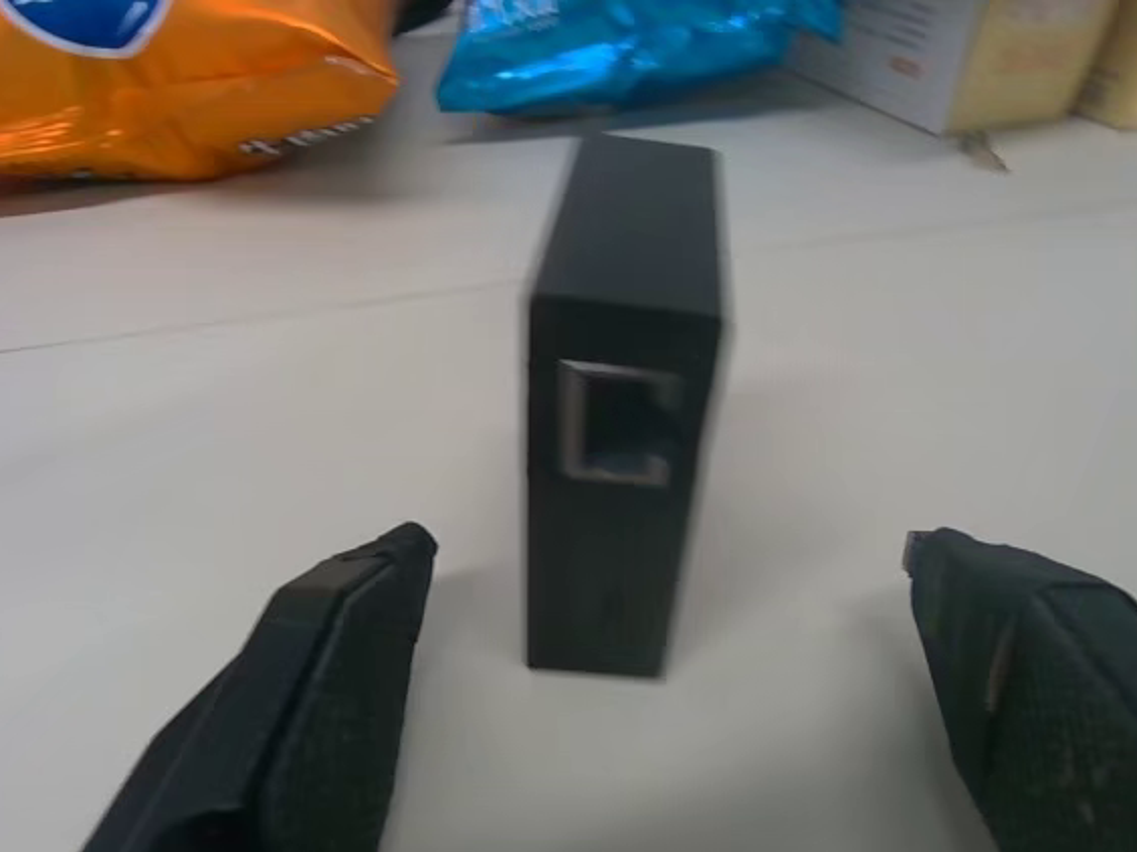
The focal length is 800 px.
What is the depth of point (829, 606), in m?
0.12
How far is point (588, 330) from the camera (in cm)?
7.6
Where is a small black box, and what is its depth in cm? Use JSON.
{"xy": [627, 301], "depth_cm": 7.3}
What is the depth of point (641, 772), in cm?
9.8
